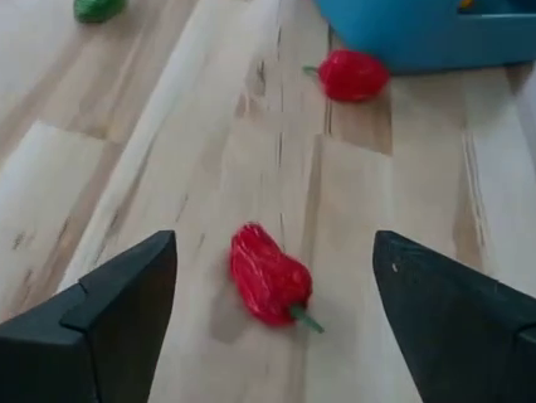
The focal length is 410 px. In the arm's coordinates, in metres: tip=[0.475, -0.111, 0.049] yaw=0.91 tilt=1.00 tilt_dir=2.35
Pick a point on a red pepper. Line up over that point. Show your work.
Red pepper: pixel (268, 277)
Going straight down, the gripper lands at: (241, 319)
Offset right in the picture ≈ 0.007 m
Offset up in the picture ≈ 0.011 m
Picture right, in the arm's axes = (cos(yaw), sin(yaw)) = (cos(0.91), sin(0.91)) = (0.614, 0.790)
Picture up, in the arm's axes = (-sin(yaw), cos(yaw)) = (-0.790, 0.614)
Move = offset right × picture right + offset up × picture up = 0.007 × (0.614, 0.790) + 0.011 × (-0.790, 0.614) = (-0.004, 0.012) m
Goal = tip + move = (0.475, -0.111) + (-0.004, 0.012) = (0.471, -0.099) m
Length of the move = √((-0.004)² + 0.012²) = 0.013 m
Lined up before the move (within 0.02 m)? 0.013 < 0.02, so yes
